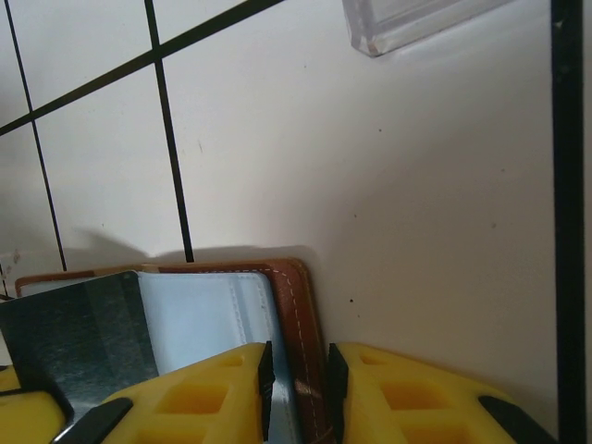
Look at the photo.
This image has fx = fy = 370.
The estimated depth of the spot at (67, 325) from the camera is 5.0 inches.
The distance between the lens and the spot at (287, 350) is 3.7 inches.
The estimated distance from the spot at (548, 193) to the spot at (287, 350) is 2.6 inches.
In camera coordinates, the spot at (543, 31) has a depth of 2.2 inches.
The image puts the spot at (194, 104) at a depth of 4.1 inches.
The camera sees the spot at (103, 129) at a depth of 5.3 inches.
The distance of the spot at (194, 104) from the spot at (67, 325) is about 3.5 inches.
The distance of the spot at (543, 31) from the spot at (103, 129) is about 5.3 inches.
